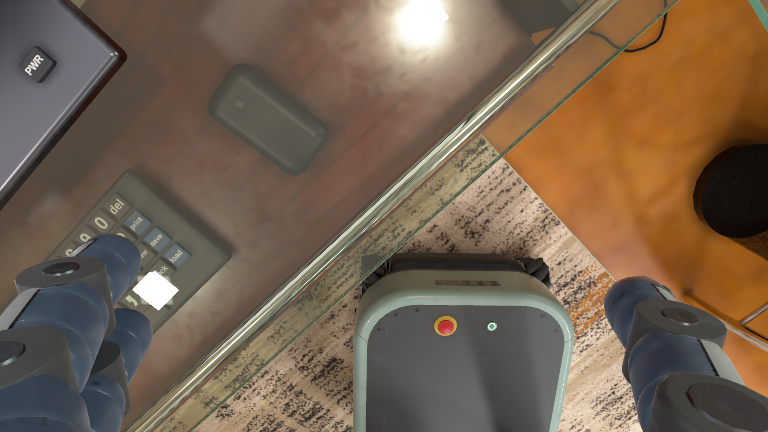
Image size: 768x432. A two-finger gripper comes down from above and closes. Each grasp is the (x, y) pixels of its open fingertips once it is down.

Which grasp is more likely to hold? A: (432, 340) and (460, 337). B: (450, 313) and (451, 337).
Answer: B

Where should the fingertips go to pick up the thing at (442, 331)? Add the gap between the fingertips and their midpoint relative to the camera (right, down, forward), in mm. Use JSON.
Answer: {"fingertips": [[432, 329], [458, 322]], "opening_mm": 57, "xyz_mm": [129, 231, 907]}

